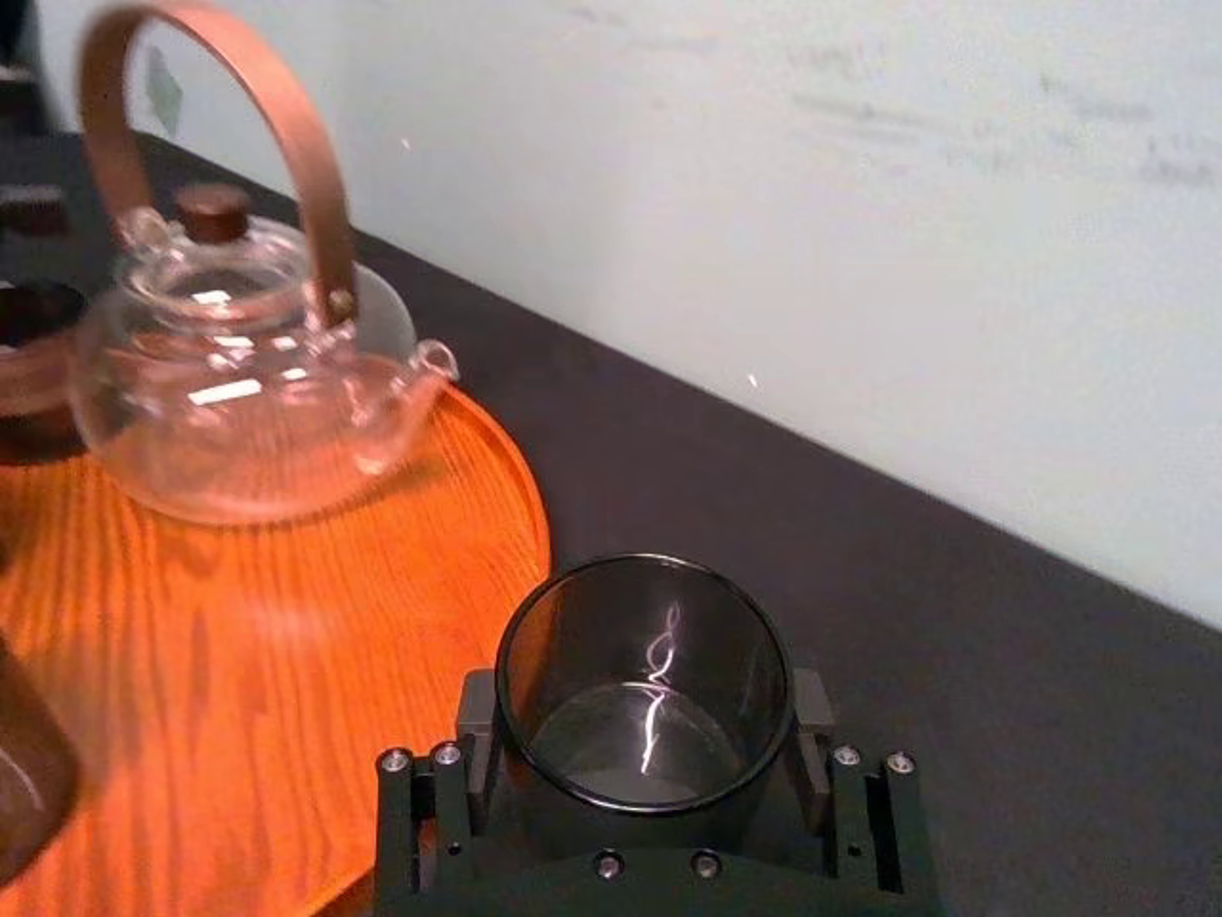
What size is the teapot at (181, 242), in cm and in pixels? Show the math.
Actual size ≈ 18.6 cm
Endpoints: (81, 64), (330, 507)
Size in pixels = √((330 − 81)² + (507 − 64)²) = 508 px
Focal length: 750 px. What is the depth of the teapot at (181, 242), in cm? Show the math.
Depth = focal length × actual size / size in pixels = 750 × 18.6 / 508 = 27.5 cm
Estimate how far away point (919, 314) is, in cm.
35.3
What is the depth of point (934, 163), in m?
0.320
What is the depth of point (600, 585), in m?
0.192
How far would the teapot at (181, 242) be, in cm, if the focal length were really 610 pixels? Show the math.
Depth = focal length × actual size / size in pixels = 610 × 18.6 / 508 = 22.3 cm
